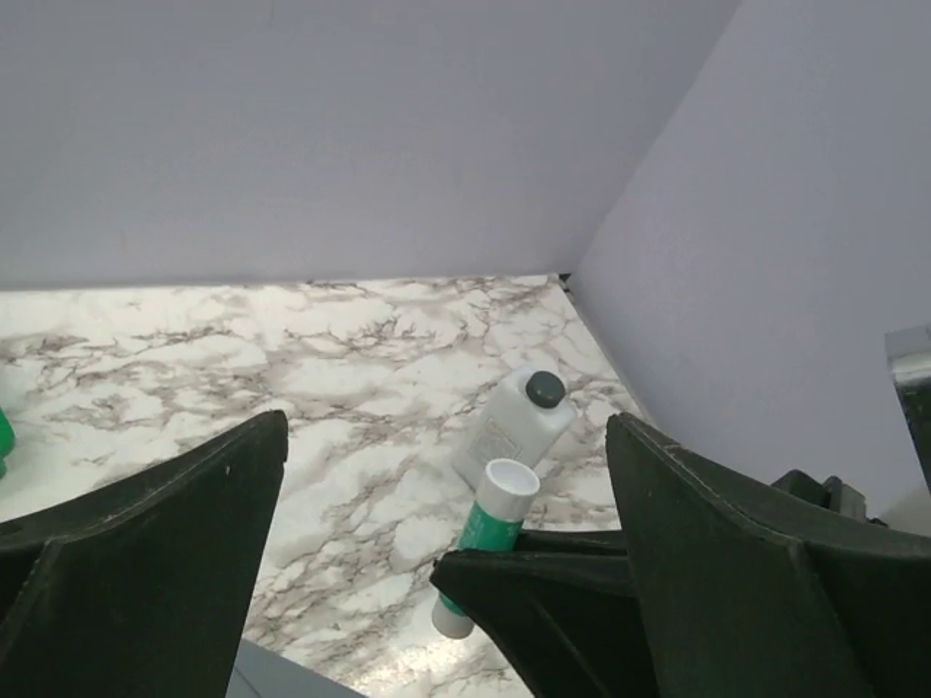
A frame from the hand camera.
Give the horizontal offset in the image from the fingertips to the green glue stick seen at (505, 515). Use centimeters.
right by 1.9 cm

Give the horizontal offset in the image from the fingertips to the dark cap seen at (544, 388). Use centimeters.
right by 7.6 cm

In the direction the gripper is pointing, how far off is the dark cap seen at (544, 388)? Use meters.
0.234 m

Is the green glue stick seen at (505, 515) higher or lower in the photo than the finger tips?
lower

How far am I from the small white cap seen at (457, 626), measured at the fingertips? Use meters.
0.111 m

